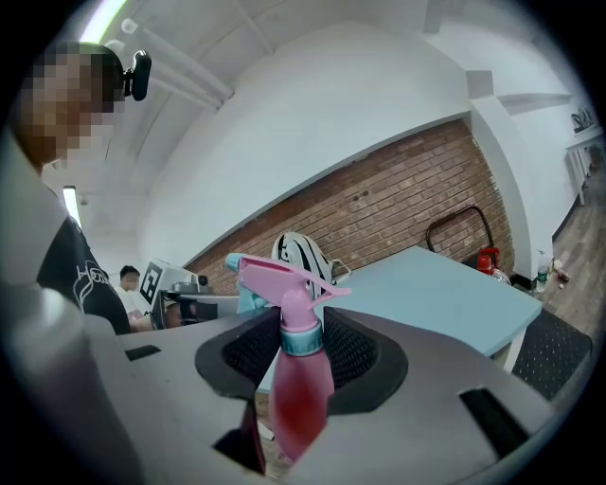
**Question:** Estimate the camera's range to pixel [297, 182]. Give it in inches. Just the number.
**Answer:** 35.6

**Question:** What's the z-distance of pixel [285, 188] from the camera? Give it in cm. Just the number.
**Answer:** 93.7

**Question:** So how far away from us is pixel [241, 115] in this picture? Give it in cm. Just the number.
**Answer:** 101.2

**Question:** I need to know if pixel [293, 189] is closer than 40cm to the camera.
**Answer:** No.

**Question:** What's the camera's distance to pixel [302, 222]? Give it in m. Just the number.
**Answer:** 1.063

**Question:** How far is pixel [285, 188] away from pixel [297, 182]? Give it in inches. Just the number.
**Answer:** 3.8

